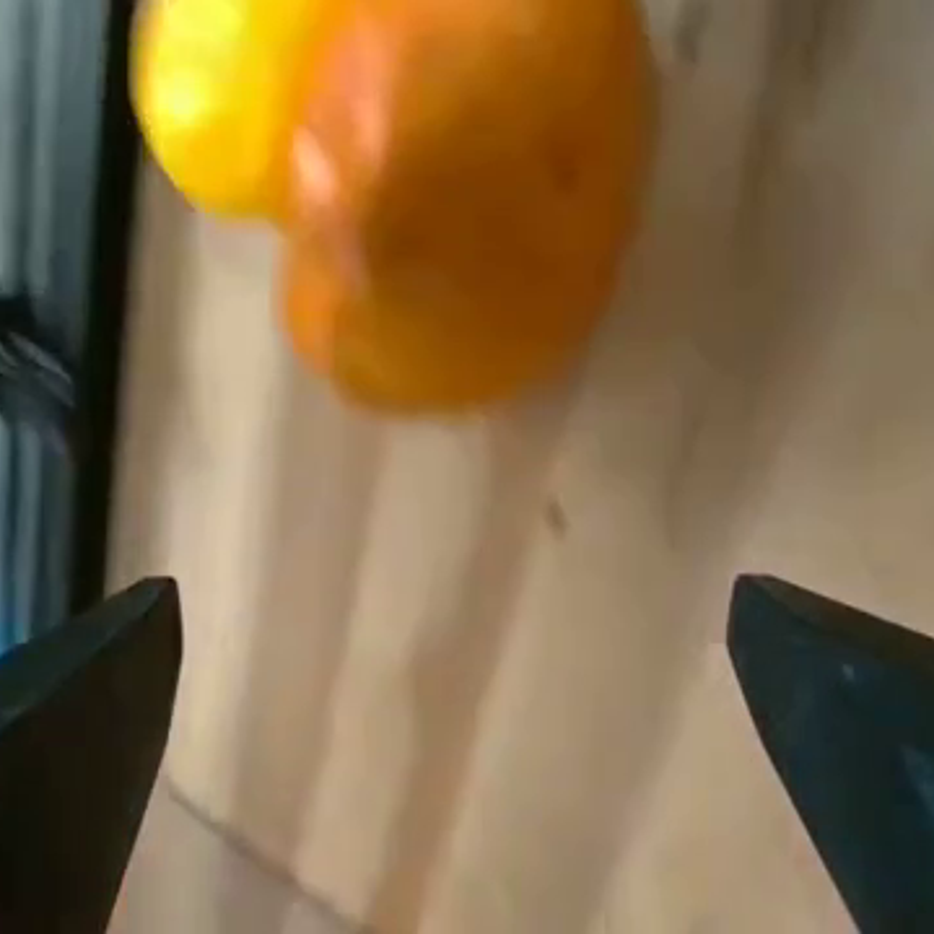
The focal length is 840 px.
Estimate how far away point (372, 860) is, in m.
0.252
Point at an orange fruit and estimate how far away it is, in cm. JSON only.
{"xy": [455, 221], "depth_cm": 13.3}
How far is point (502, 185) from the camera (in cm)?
13.2
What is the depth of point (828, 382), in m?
0.161
